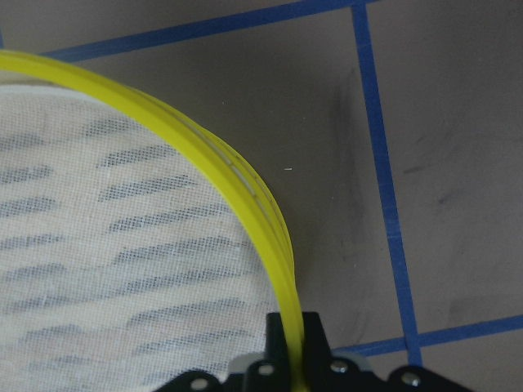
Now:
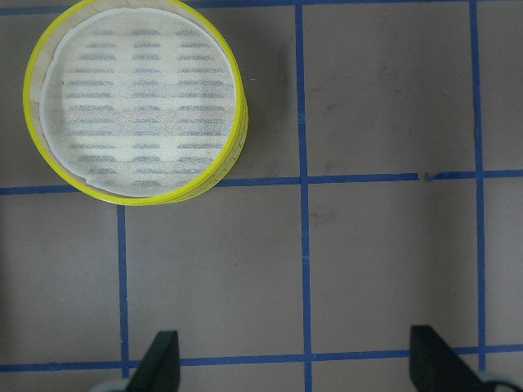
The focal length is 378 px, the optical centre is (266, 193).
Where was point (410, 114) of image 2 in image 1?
out of view
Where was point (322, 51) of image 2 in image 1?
[417, 92]
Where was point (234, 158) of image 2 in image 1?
hidden
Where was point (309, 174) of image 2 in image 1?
[420, 329]
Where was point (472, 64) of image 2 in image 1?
out of view
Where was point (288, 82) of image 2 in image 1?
[357, 162]
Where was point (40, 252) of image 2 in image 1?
out of view
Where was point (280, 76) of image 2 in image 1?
[341, 153]
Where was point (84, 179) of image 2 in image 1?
out of view
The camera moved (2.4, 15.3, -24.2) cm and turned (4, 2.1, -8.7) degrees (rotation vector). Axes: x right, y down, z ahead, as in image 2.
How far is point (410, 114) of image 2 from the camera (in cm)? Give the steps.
Match in image 1: out of view, so can't triangulate
Depth: about 50.2 cm
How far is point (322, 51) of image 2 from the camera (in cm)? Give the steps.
Match in image 1: (417, 92)
Lens distortion: small
Without the rotation = (417, 92) rotated by (-4, -2.1, 8.7) degrees = (410, 143)
Shift in y = 143 - 51 = 92 px
Pixels from centre = 143 - 193 = -50 px
Depth = (focal length * move down - pixels from centre * move ahead) / shift = (378 * 15.3 - (-50) * (-24.2)) / 92 = (5783.4 - 1210) / 92 = 4573.4 / 92 = 49.7 cm
